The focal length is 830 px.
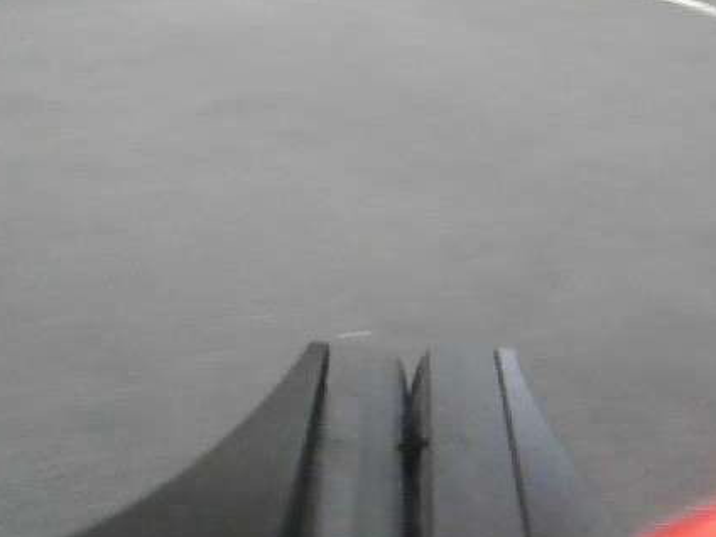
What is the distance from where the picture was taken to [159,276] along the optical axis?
398mm

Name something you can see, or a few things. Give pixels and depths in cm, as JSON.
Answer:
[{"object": "belt", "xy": [380, 110], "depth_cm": 60.8}]

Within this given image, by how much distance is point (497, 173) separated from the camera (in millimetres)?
512

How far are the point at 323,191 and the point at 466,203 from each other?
84 mm

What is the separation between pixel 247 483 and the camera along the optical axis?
0.089 metres

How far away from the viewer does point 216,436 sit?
1.001 feet

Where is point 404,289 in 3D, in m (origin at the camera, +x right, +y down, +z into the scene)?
(0.022, 0.010, 0.389)

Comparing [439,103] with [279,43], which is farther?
[279,43]

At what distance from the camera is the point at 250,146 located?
0.543 m

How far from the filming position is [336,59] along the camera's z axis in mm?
715

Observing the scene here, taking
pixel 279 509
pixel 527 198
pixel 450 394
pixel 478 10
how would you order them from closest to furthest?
pixel 279 509
pixel 450 394
pixel 527 198
pixel 478 10

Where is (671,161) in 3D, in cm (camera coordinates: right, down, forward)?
(20.3, -7.0, 53.2)

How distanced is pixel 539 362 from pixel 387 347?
65 mm

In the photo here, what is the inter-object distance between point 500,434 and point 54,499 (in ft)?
0.717

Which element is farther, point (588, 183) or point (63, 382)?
point (588, 183)

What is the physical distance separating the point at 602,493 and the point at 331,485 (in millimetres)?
214

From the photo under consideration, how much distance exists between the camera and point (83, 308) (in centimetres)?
37.2

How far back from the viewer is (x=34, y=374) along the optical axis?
1.086 feet
